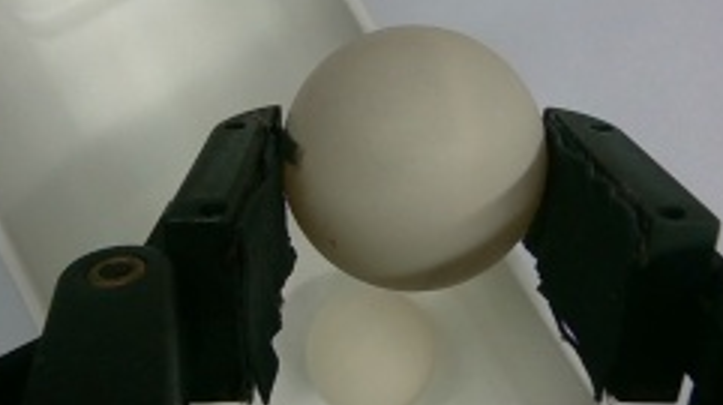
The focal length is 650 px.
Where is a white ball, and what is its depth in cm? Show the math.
Position in the image: (370, 337)
Edges: (312, 324), (425, 380)
Apparent size = √((425 − 312)² + (380 − 324)²) = 126 px
Physical size ≈ 4.0 cm
Distance from the camera = focal length × physical size / apparent size = 650 × 4.0 / 126 = 20.6 cm
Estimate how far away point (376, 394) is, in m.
0.20
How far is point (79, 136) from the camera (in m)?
0.23
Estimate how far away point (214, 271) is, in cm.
7.5
